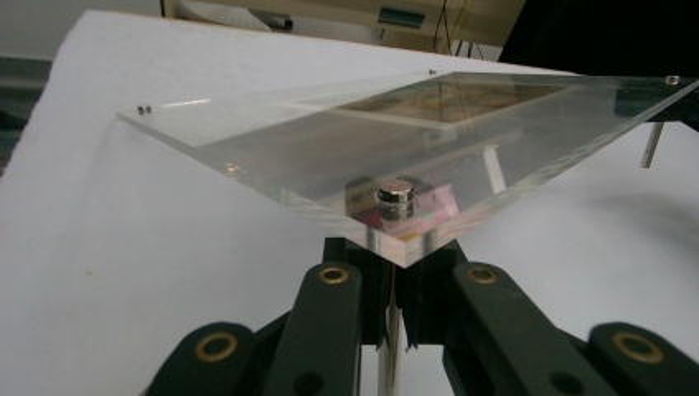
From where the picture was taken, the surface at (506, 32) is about 170.0 centimeters away.
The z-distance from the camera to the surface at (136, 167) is 20.9 centimeters.
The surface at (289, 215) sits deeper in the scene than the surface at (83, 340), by 7.4 centimeters.
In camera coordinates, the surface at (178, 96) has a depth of 27.2 centimeters.
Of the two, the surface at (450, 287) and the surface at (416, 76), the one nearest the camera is the surface at (450, 287).
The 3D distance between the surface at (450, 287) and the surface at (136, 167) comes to 20.3 centimeters.
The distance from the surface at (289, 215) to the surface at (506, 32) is 186.7 centimeters.
